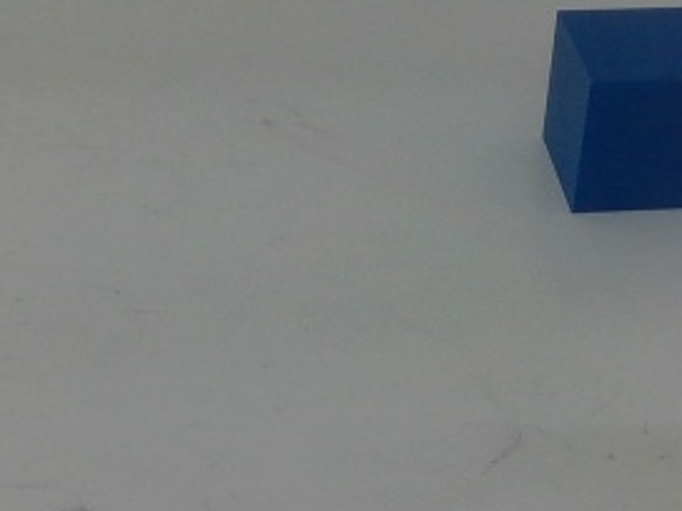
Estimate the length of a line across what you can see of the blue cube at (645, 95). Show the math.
Actual size ≈ 6.8 cm
Edge pixels: (645, 8), (645, 209)
Size in pixels = 209 - 8 = 201 px
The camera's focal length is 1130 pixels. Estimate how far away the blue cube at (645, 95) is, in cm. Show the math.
Depth = focal length · actual size / size in pixels = 1130 · 6.8 / 201 = 38.2 cm
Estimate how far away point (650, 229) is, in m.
0.381
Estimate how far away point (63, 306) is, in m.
0.342
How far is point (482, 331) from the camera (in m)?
0.337
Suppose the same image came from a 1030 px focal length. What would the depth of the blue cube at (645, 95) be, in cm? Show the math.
Depth = focal length · actual size / size in pixels = 1030 · 6.8 / 201 = 34.8 cm
